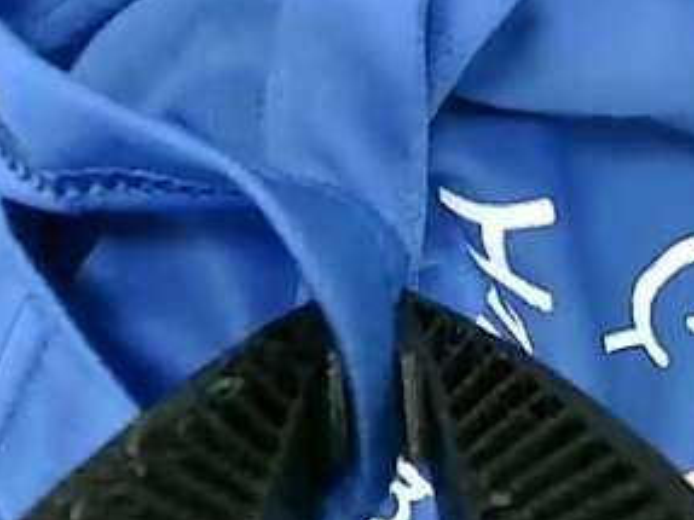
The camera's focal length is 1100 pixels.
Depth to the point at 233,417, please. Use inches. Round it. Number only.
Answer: 4
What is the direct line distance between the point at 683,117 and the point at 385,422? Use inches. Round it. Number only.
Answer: 3
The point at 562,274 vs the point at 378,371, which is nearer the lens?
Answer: point at 378,371
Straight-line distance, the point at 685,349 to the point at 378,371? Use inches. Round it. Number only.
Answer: 3
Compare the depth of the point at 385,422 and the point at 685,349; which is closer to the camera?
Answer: point at 385,422
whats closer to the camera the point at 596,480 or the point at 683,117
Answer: point at 596,480
